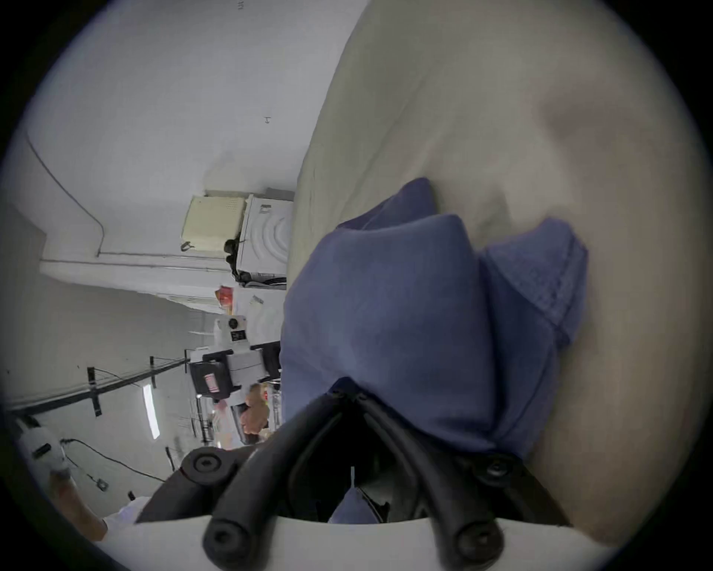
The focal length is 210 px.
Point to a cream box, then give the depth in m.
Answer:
(215, 223), 1.249 m

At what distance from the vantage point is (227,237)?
4.146 feet

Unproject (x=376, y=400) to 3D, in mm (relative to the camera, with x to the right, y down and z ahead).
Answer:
(9, 53, 88)

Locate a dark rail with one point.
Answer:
[98,390]

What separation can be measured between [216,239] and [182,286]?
1.01 meters

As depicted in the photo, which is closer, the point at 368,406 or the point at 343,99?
the point at 368,406

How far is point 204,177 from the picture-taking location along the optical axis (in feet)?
3.73

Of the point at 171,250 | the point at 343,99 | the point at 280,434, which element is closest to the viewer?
the point at 280,434

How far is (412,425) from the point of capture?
0.07 meters

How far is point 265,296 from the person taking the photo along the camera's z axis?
119.9 centimetres

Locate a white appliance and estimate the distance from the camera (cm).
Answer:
(266, 240), 126.7 cm

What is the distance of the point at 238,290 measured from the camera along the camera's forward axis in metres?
1.15

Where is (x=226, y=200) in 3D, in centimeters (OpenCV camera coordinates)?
(-97.4, -63.5, 130.3)

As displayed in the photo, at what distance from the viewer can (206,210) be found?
4.053ft

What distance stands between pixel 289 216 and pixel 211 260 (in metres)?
1.19

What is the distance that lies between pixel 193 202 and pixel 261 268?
83.1 centimetres

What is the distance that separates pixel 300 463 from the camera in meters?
0.05

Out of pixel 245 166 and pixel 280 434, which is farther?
pixel 245 166

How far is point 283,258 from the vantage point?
128.9 centimetres

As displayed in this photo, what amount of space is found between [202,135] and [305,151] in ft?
2.12
